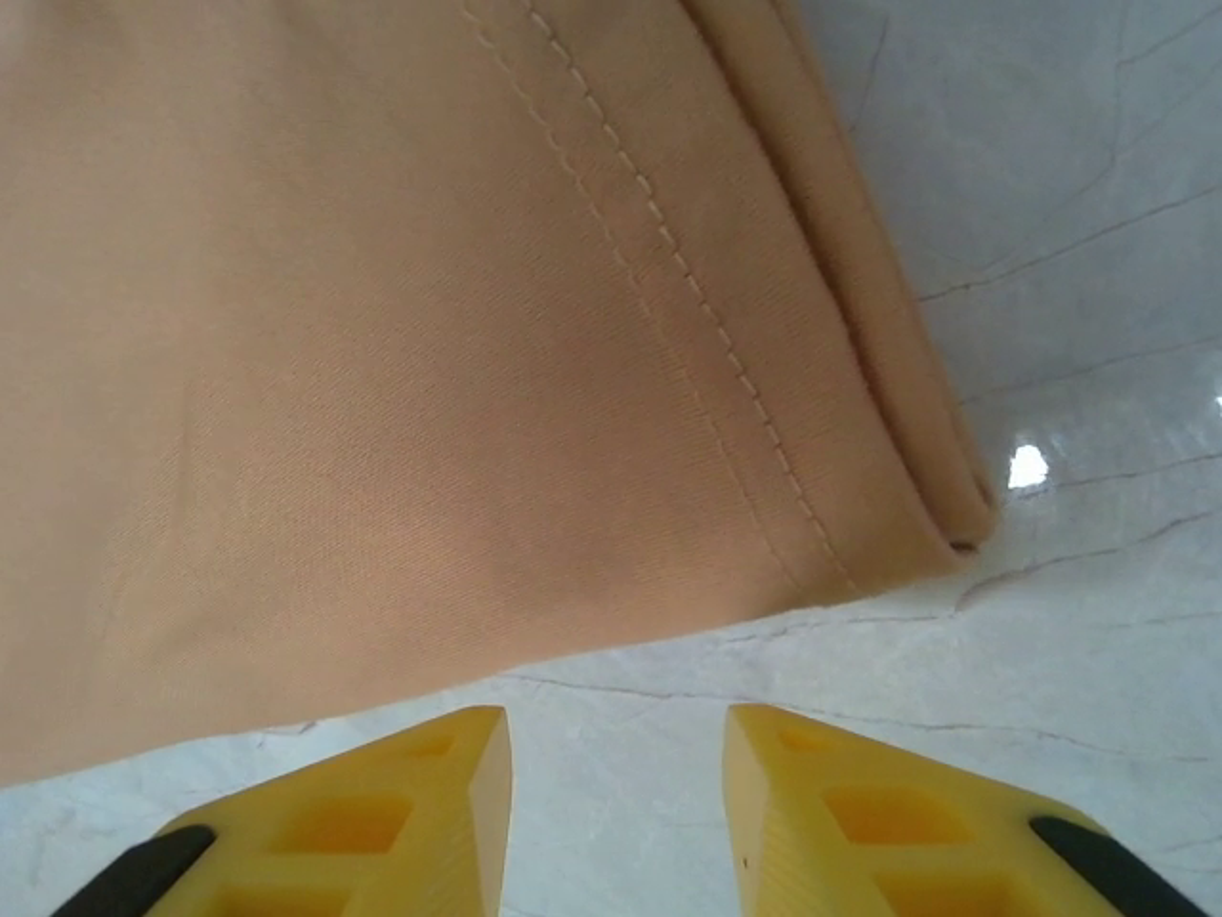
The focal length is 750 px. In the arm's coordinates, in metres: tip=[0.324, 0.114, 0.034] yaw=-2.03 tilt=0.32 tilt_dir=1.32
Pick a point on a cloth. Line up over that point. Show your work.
Cloth: at (455, 342)
Where the gripper would land: (652, 645)
Gap right in the picture ≈ -0.027 m
Gap up in the picture ≈ 0.043 m
Picture right, in the arm's axes = (cos(yaw), sin(yaw)) = (cos(-2.03), sin(-2.03)) = (-0.443, -0.896)
Picture up, in the arm's axes = (-sin(yaw), cos(yaw)) = (0.896, -0.443)
Move = gap right × picture right + gap up × picture up = -0.027 × (-0.443, -0.896) + 0.043 × (0.896, -0.443) = (0.050, 0.005) m
New position = tip + move = (0.324, 0.114) + (0.050, 0.005) = (0.374, 0.119) m
Distance to move = √(0.050² + 0.005²) = 0.050 m
Lined up before the move (within 0.02 m)? 0.050 ≥ 0.02, so no
